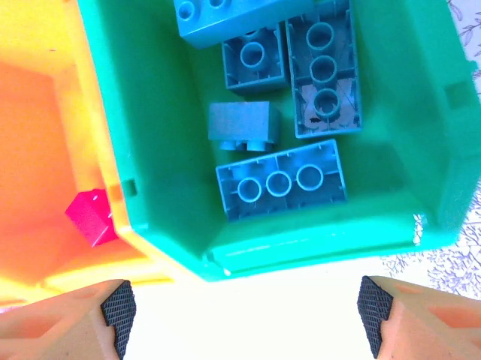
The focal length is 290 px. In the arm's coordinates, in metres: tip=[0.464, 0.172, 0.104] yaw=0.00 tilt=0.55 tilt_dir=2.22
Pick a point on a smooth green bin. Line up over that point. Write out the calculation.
Smooth green bin: pixel (150, 150)
Where the gripper would land: (280, 254)
Gap right in the image ≈ -0.046 m
Gap up in the image ≈ 0.048 m
Image right, in the arm's axes = (cos(yaw), sin(yaw)) = (cos(0.00), sin(0.00)) = (1.000, 0.000)
Image up, in the arm's axes = (-sin(yaw), cos(yaw)) = (0.000, 1.000)
Move = gap right × image right + gap up × image up = -0.046 × (1.000, 0.000) + 0.048 × (0.000, 1.000) = (-0.046, 0.048) m
New position = tip + move = (0.464, 0.172) + (-0.046, 0.048) = (0.418, 0.220) m
Distance to move = √((-0.046)² + 0.048²) = 0.066 m
Already lined up (within 0.02 m)? 0.066 ≥ 0.02, so no
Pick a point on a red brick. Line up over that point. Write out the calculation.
Red brick: pixel (90, 217)
Where the gripper would land: (280, 254)
Gap right in the image ≈ -0.122 m
Gap up in the image ≈ 0.012 m
Image right, in the arm's axes = (cos(yaw), sin(yaw)) = (cos(0.00), sin(0.00)) = (1.000, 0.000)
Image up, in the arm's axes = (-sin(yaw), cos(yaw)) = (0.000, 1.000)
Move = gap right × image right + gap up × image up = -0.122 × (1.000, 0.000) + 0.012 × (0.000, 1.000) = (-0.122, 0.012) m
New position = tip + move = (0.464, 0.172) + (-0.122, 0.012) = (0.342, 0.184) m
Distance to move = √((-0.122)² + 0.012²) = 0.123 m
Already lined up (within 0.02 m)? 0.123 ≥ 0.02, so no
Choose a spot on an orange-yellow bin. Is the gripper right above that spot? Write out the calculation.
Orange-yellow bin: pixel (44, 112)
Where the gripper would land: (280, 254)
Gap right in the image ≈ -0.180 m
Gap up in the image ≈ 0.087 m
Image right, in the arm's axes = (cos(yaw), sin(yaw)) = (cos(0.00), sin(0.00)) = (1.000, 0.000)
Image up, in the arm's axes = (-sin(yaw), cos(yaw)) = (0.000, 1.000)
Move = gap right × image right + gap up × image up = -0.180 × (1.000, 0.000) + 0.087 × (0.000, 1.000) = (-0.180, 0.087) m
New position = tip + move = (0.464, 0.172) + (-0.180, 0.087) = (0.284, 0.259) m
Distance to move = √((-0.180)² + 0.087²) = 0.200 m
Lined up (within 0.02 m)? 0.200 ≥ 0.02, so no
